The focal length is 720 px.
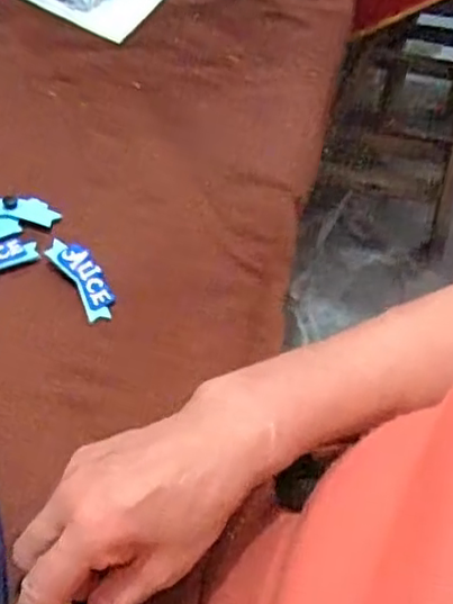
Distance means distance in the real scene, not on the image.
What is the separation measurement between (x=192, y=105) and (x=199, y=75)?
1.05 inches

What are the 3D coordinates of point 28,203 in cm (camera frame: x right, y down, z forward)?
(-13.4, -6.6, 47.4)

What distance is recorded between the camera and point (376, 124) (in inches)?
59.06

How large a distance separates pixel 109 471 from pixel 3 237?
212 millimetres

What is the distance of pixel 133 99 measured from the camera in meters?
0.552

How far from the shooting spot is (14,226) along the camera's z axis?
46.5 cm

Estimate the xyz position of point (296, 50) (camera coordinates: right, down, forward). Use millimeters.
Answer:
(49, -190, 573)

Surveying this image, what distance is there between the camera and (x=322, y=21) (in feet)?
1.968

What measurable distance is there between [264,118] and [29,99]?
0.176 m

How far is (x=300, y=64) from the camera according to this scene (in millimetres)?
563

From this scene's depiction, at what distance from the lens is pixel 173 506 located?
0.311 metres

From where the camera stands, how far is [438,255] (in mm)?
1329

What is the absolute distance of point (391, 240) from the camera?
4.276ft

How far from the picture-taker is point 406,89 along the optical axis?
4.797 ft

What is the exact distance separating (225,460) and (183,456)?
0.064ft

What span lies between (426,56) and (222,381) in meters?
1.192

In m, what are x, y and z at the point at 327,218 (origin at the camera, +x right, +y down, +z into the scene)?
(0.165, -0.141, 1.288)
